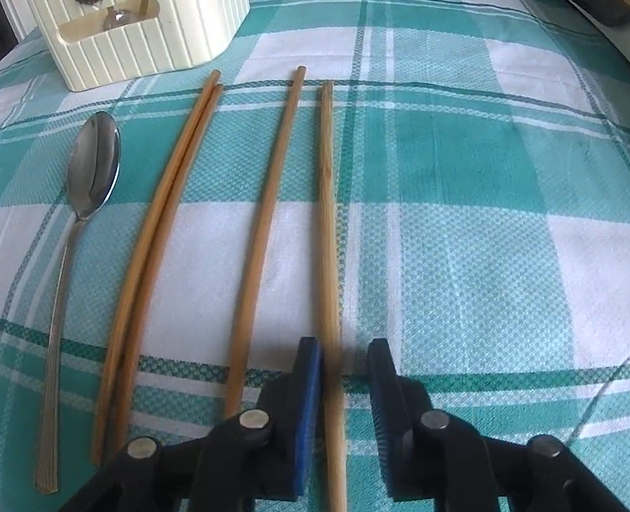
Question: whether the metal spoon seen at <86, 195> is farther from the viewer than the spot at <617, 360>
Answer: yes

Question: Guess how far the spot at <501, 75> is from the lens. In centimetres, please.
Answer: The spot at <501, 75> has a depth from the camera of 21.0 cm.

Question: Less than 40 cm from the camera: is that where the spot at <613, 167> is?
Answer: yes

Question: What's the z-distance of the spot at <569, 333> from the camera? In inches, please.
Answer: The spot at <569, 333> sits 4.8 in from the camera.

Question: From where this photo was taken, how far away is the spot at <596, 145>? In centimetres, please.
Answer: Seen from the camera, the spot at <596, 145> lies at a depth of 17.3 cm.

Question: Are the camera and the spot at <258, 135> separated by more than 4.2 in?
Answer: yes

